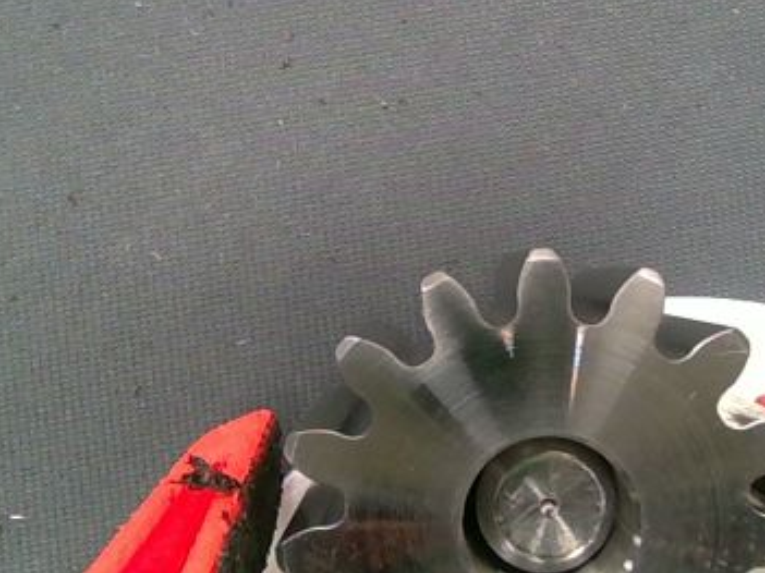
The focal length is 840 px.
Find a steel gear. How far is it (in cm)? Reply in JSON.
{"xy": [545, 500], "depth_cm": 7.7}
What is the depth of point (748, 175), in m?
0.12
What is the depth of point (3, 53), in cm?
11.7
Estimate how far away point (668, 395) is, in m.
0.08
